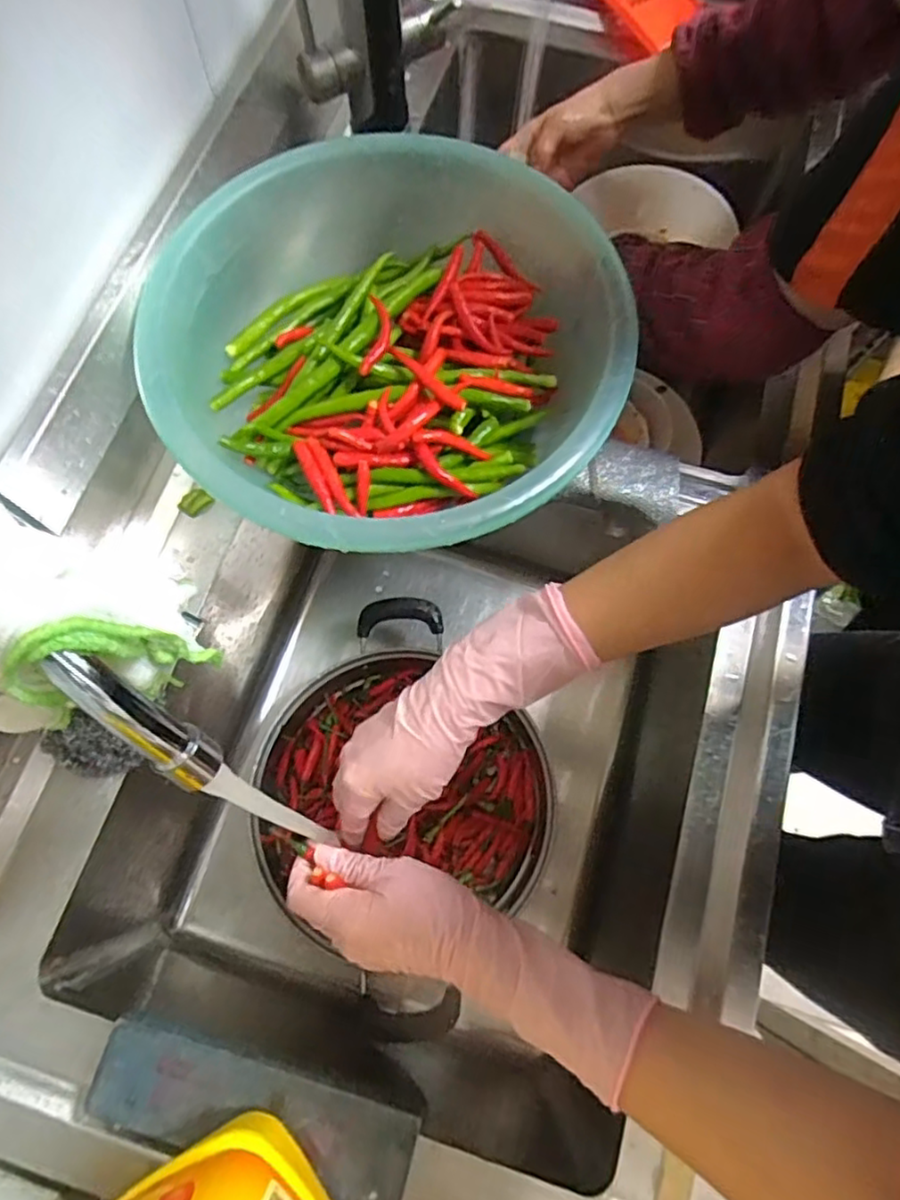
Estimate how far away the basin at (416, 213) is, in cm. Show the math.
Opposite edges: (132, 343), (636, 343)
Actual size ≈ 40.4 cm
Size in the image = 636 − 132 = 504 px
Focal length ≈ 660 px
Depth = focal length × actual size ÷ size in the image = 660 × 40.4 ÷ 504 = 52.9 cm
